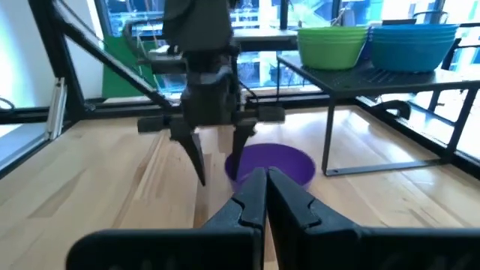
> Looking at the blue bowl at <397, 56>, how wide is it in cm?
4 centimetres
